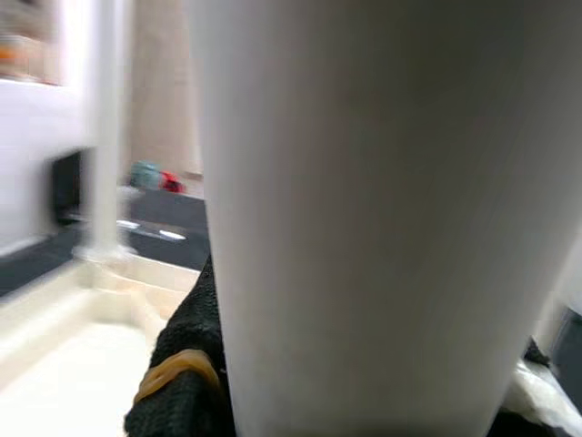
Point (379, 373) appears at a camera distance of 6.2 cm.
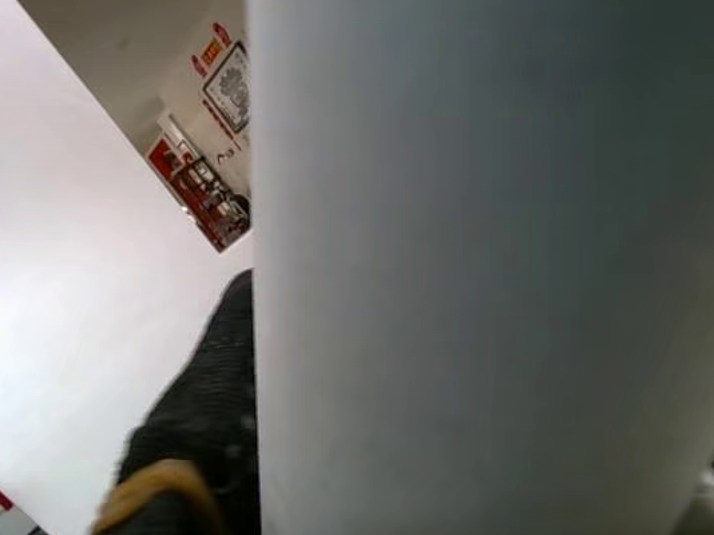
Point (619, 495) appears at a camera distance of 6.6 cm.
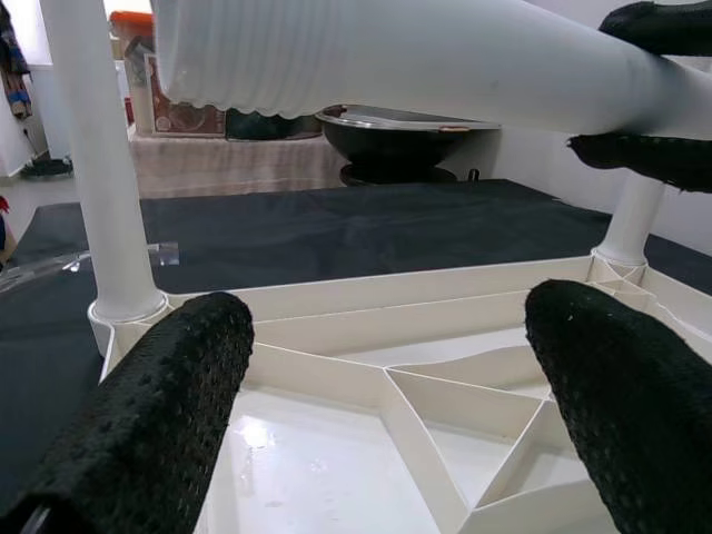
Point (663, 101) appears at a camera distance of 18.3 cm.
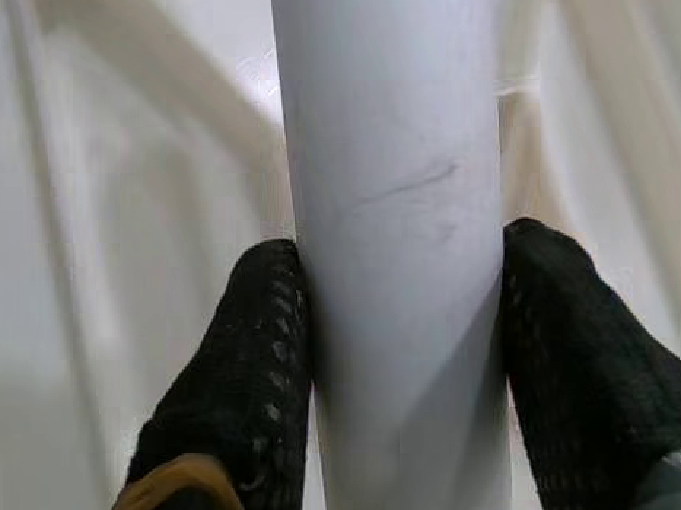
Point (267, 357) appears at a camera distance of 6.8 cm.
